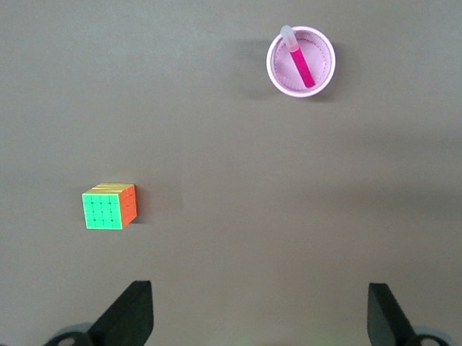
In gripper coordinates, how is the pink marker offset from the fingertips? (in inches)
0.7 right / 7.7 up / 12.4 forward

